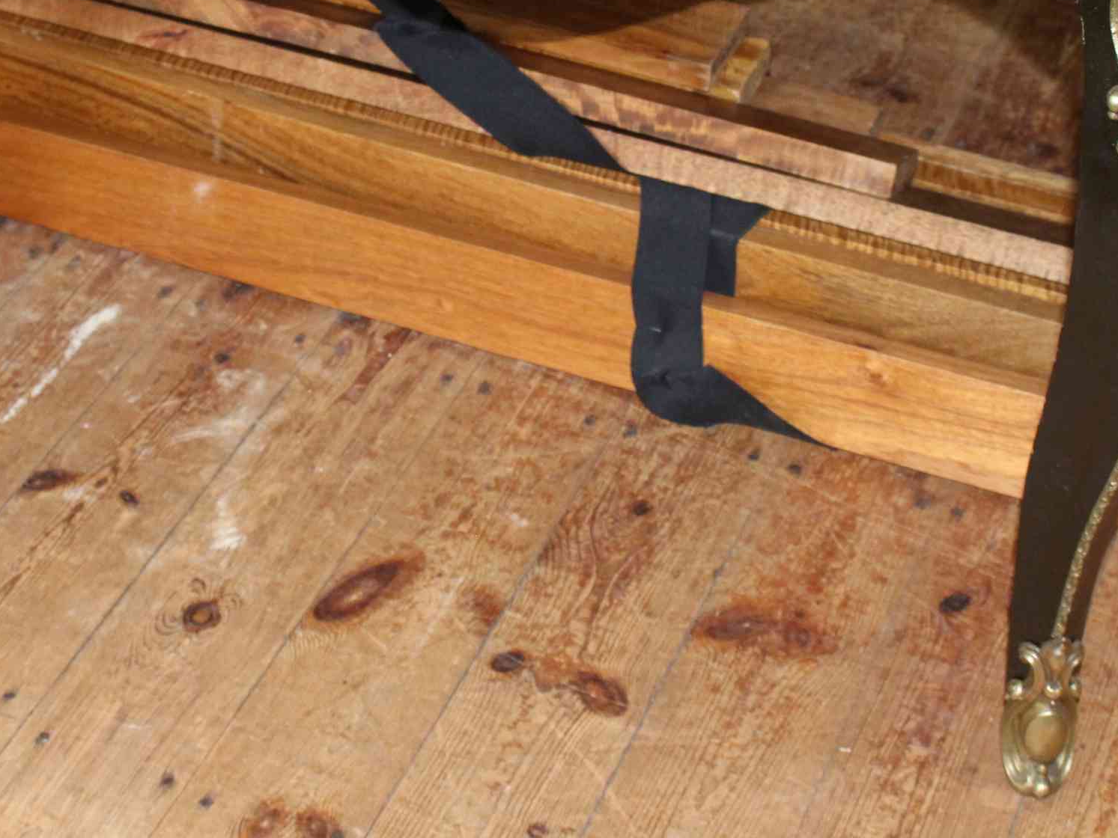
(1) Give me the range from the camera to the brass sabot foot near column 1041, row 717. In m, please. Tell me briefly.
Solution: Somewhere near 1.89 m.
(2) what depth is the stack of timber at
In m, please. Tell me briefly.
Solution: Its depth is about 2.22 m.
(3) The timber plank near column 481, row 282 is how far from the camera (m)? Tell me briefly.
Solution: It's roughly 2.17 m from the lens.
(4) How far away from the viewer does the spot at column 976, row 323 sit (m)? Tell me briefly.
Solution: Its depth is about 2.09 m.
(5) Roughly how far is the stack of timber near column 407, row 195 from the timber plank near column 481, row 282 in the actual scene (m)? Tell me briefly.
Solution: I'd say 0.09 m.
